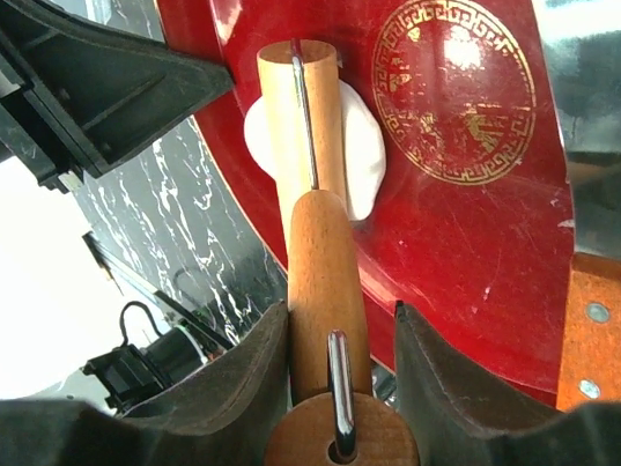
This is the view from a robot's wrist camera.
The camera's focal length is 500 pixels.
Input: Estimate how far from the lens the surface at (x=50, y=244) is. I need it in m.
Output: 0.805m
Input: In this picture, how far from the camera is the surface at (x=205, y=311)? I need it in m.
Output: 0.580m
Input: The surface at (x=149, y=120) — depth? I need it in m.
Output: 0.262m
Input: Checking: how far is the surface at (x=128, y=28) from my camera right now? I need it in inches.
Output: 13.5in
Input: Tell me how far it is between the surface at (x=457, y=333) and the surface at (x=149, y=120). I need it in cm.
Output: 19.0cm
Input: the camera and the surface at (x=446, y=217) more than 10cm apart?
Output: yes
